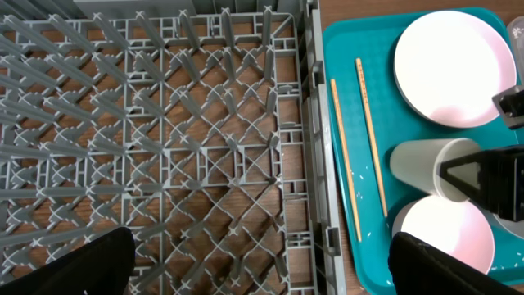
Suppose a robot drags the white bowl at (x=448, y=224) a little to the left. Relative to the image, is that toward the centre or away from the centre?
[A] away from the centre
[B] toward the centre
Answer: [B] toward the centre
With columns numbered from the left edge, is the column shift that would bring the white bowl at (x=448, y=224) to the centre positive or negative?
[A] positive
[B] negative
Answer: [B] negative
